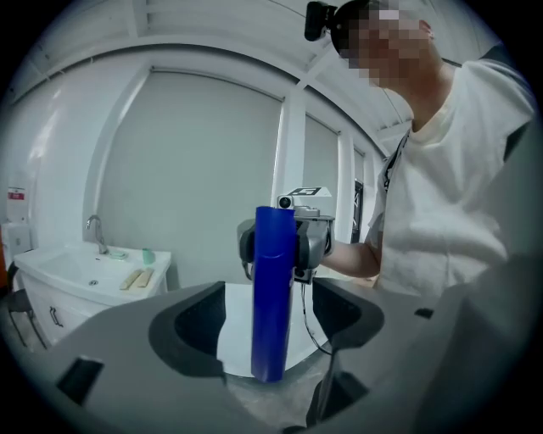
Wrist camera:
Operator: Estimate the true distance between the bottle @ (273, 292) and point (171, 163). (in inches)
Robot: 47.8 inches.
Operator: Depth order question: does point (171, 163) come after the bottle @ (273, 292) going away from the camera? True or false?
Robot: True.
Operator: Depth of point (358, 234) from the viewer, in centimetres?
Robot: 209.9 centimetres.
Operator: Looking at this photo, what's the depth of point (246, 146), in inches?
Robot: 43.7 inches.
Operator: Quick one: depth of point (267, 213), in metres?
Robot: 0.075 metres.
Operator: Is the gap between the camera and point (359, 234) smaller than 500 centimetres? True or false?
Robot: True.
